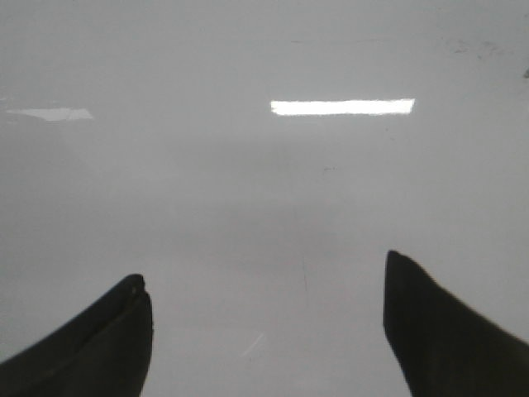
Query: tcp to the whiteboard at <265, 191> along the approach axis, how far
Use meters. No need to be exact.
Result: 0.22m
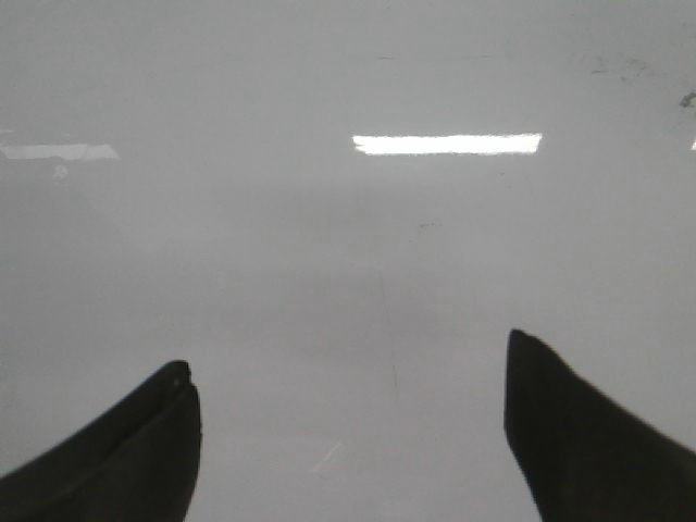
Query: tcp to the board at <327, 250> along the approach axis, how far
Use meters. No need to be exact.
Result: 0.22m
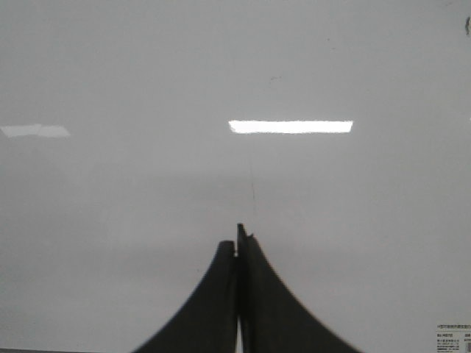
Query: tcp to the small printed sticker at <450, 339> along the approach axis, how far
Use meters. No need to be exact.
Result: 0.15m
